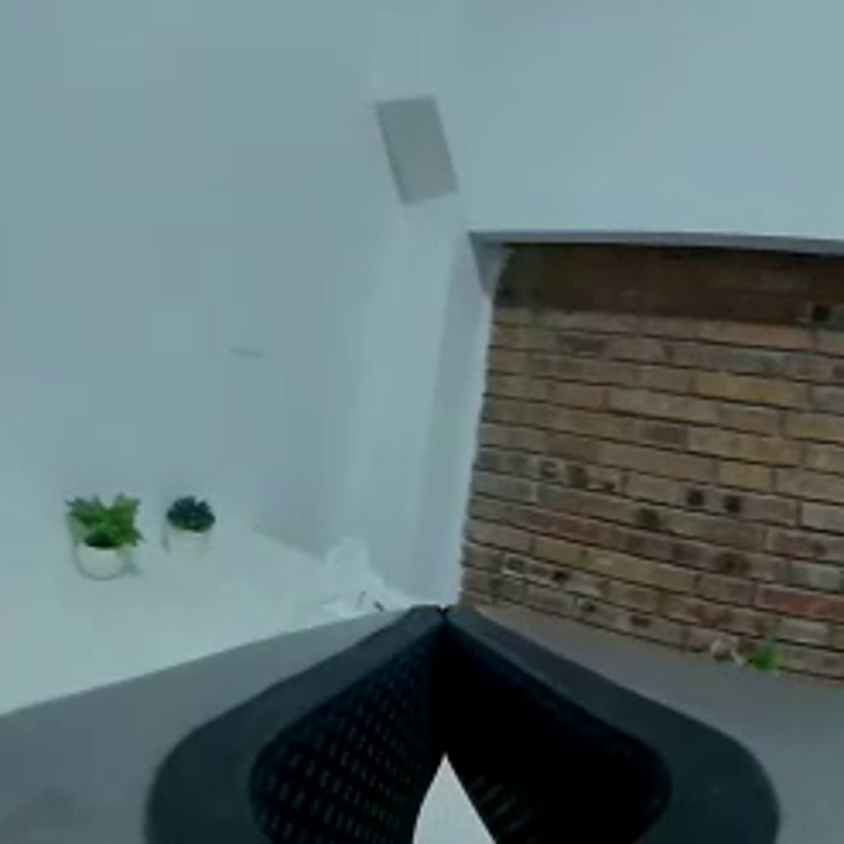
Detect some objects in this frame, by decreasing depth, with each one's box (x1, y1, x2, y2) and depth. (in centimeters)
green potted plant: [164, 495, 215, 557], 63.5 cm
green potted plant: [68, 495, 144, 581], 52.3 cm

